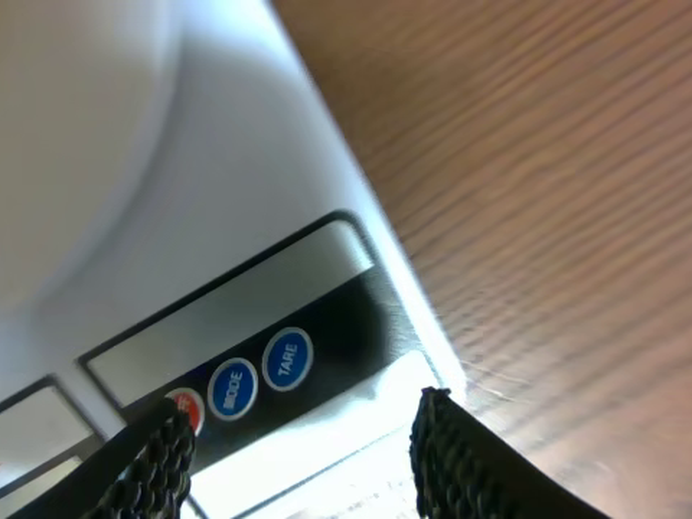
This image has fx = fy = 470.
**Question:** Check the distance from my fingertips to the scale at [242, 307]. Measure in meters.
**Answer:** around 0.027m

